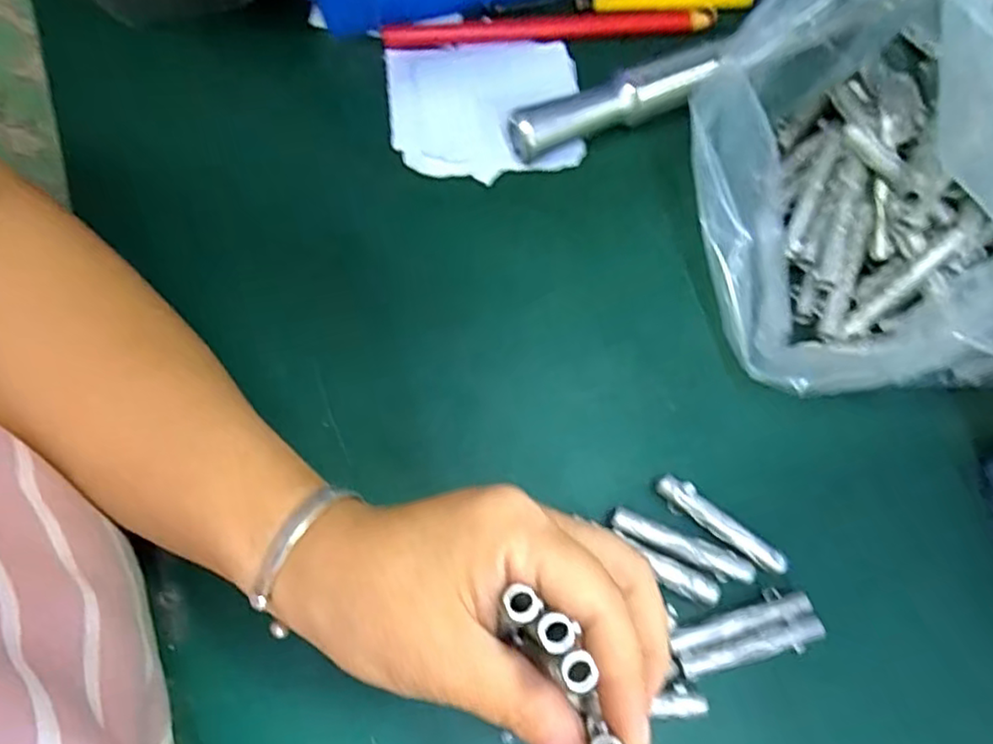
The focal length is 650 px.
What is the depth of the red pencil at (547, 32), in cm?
32.4
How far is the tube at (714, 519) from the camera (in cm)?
27.4
